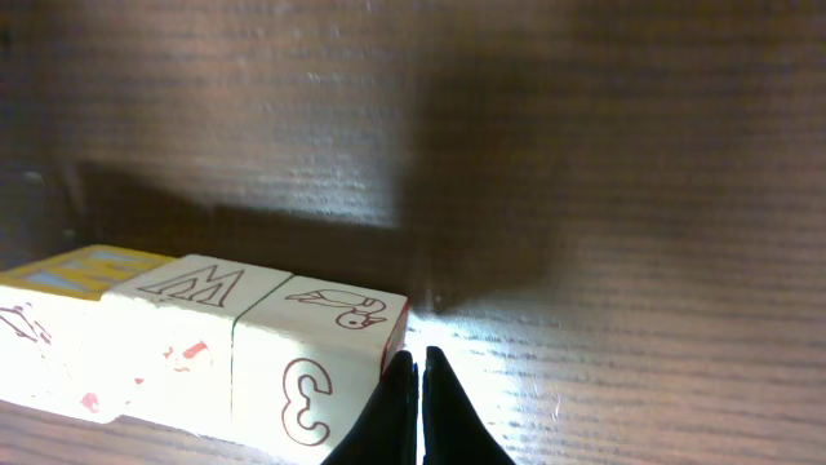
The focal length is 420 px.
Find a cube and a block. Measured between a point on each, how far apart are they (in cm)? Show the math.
Cube: at (178, 305), depth ≈ 8.6 cm
Block: at (319, 335), depth ≈ 8.2 cm
Gap across the image ≈ 3.0 cm
Depth gap = 8.6 − 8.2 = 0.4 cm
Straight-line distance = √(gap across the image² + depth gap²) = √(3.0² + 0.4²) = 3.0 cm
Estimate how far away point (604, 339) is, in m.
0.106
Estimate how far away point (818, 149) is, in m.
0.090
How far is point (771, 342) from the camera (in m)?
0.101
